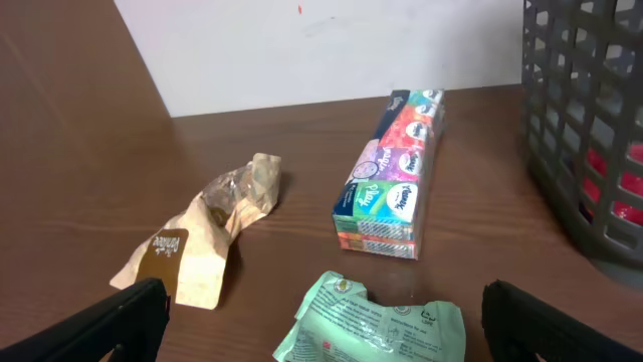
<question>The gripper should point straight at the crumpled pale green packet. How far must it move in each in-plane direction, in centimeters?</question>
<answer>Right: 3.3 cm / down: 9.0 cm</answer>
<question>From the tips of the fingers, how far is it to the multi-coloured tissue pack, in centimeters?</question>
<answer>22.6 cm</answer>
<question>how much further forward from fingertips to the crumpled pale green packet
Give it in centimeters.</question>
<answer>6.8 cm</answer>
